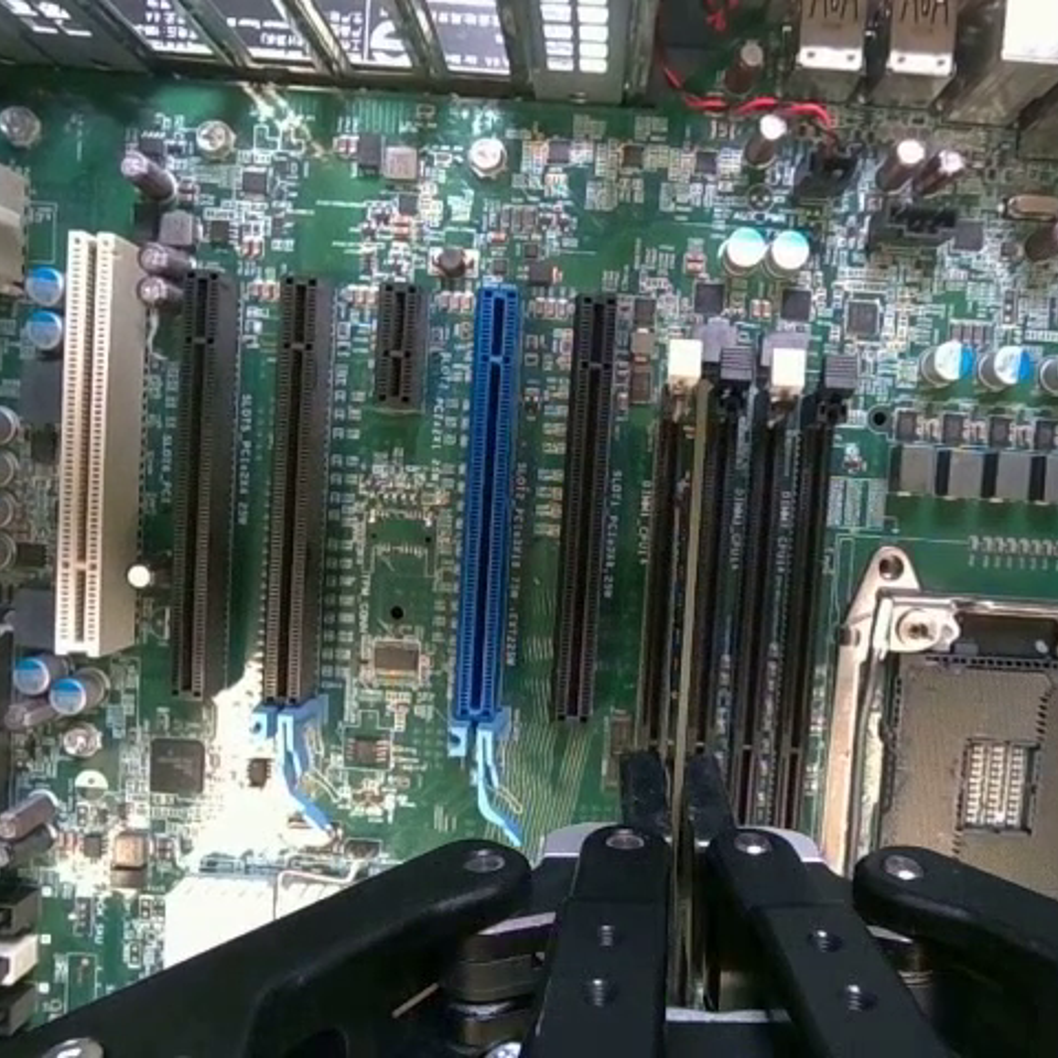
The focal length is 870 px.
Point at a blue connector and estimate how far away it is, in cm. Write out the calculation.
Position in the image: (483, 508)
Endpoints: (477, 724), (500, 284)
Span in the image = √((500 − 477)² + (724 − 284)²) = 441 px
Real span ≈ 9.1 cm
Distance from the camera = focal length × real span / span in the image = 870 × 9.1 / 441 = 18.0 cm
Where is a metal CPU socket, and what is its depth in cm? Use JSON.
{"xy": [995, 752], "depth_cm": 19.1}
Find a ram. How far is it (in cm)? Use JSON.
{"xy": [686, 578], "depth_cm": 18.6}
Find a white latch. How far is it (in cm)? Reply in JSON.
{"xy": [686, 364], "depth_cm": 16.8}
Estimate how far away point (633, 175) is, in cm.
18.4
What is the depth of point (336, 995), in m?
0.085
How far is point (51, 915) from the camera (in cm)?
19.1
